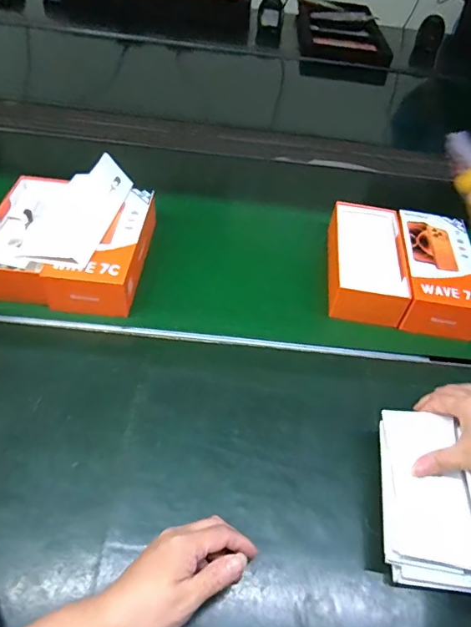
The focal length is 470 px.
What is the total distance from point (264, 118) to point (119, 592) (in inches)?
52.71

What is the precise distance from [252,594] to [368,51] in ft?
3.954

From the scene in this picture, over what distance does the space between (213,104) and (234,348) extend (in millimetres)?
1041

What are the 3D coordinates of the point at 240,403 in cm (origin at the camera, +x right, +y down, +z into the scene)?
(0.5, 9.5, 48.8)

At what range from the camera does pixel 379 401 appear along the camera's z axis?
0.497 metres

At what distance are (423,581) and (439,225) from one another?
1.451 feet

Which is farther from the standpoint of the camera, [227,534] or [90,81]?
[90,81]

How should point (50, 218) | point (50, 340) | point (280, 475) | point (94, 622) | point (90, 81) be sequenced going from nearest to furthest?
point (94, 622)
point (280, 475)
point (50, 340)
point (50, 218)
point (90, 81)

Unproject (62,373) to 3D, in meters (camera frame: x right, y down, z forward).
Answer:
(-0.173, 0.060, 0.470)

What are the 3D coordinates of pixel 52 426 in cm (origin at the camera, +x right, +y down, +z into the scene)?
(-17.3, 10.6, 44.3)

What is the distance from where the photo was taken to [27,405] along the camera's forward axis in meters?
0.447

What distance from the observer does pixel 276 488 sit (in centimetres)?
44.3

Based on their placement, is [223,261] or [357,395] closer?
[357,395]

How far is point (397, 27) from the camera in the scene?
139.2 centimetres

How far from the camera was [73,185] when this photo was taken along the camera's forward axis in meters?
0.598

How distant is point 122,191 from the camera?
0.598 metres

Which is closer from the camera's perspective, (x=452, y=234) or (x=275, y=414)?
(x=275, y=414)

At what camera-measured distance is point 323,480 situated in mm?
450

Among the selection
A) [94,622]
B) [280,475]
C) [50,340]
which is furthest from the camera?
[50,340]

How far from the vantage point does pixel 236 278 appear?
0.642 metres

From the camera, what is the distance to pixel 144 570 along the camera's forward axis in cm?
33.8

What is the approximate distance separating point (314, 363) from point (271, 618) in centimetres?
24.9
